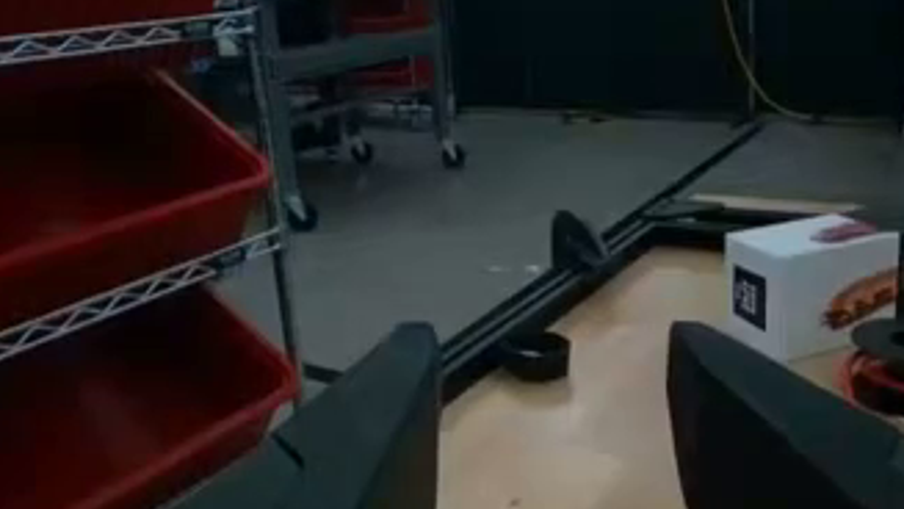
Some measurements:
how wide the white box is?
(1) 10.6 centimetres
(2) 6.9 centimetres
1
